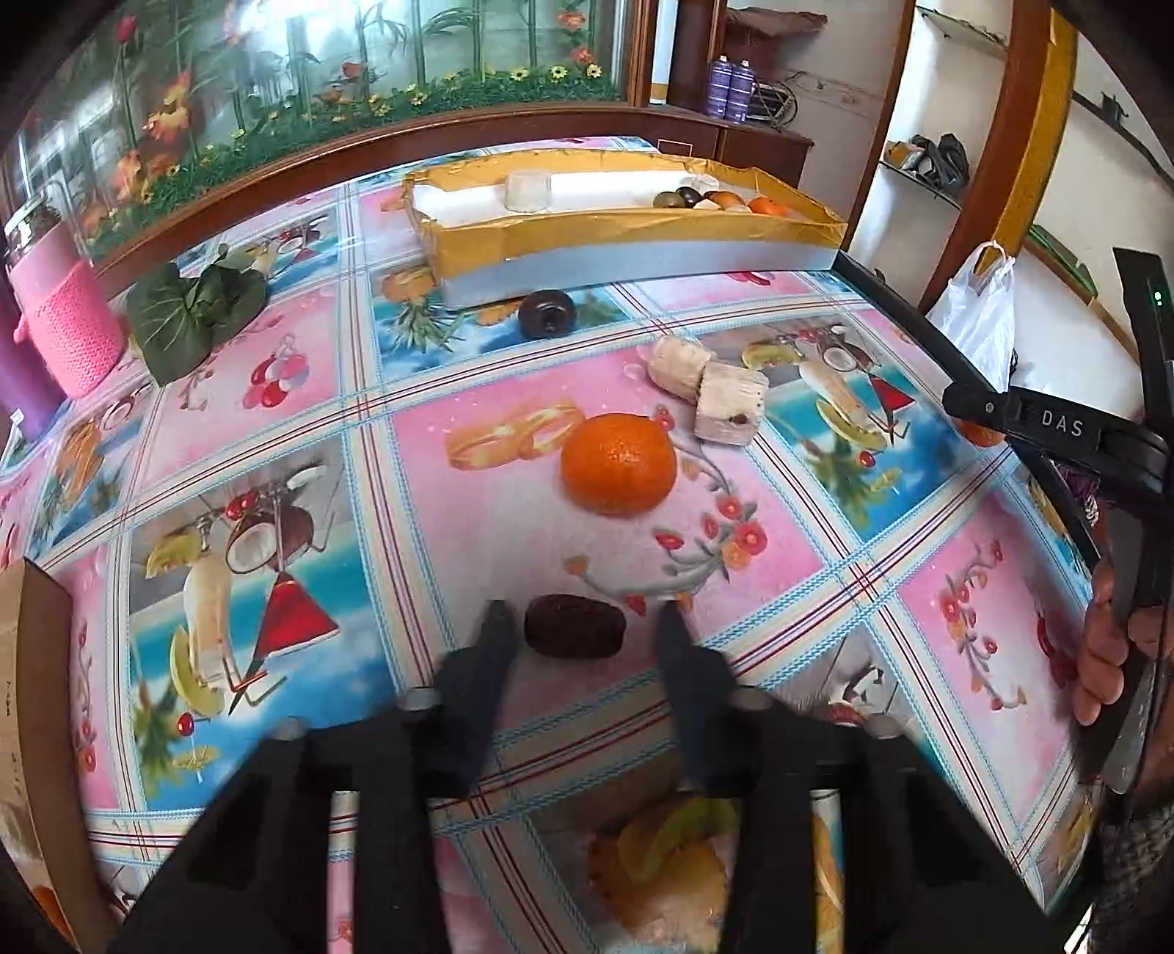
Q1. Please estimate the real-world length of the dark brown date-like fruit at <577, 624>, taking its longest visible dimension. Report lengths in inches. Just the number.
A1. 1.1

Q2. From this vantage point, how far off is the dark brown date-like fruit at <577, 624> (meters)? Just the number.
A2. 0.113

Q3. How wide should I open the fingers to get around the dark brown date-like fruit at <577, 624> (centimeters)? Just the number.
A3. 1.8

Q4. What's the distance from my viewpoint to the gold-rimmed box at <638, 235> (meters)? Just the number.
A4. 0.206

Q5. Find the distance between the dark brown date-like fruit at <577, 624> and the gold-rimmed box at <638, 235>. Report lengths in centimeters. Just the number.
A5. 19.4

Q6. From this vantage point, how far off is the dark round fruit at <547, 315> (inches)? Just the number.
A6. 7.6

